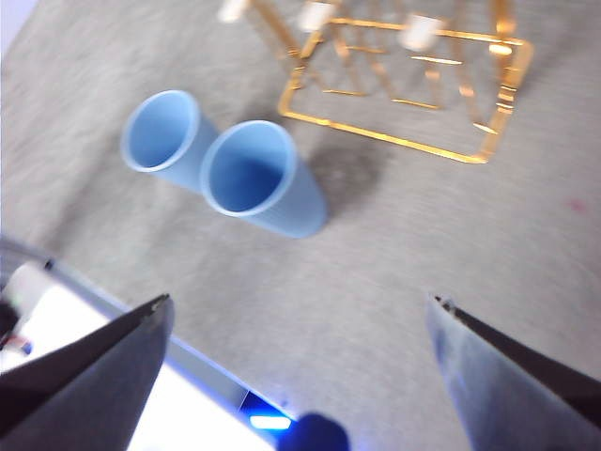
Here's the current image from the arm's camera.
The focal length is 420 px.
Q1. Which of the point at <585, 297> and the point at <254, 183> is at the front, depth-wise?
A1. the point at <585, 297>

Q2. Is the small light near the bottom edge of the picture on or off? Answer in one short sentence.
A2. The light is on and glowing blue.

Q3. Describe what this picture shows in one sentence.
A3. Two blue cups sit on a grey surface near a gold wire rack, with a gripper's two fingers at the lower edges of the view.

Q4. Camera distance of the rack at <394, 140>? Say it as you would aloud.
A4. forty-one centimetres

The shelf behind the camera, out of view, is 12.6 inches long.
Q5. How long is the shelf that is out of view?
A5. 12.6 inches

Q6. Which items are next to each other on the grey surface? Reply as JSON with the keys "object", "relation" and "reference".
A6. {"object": "two blue cups", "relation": "next to", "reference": "gold wire rack"}

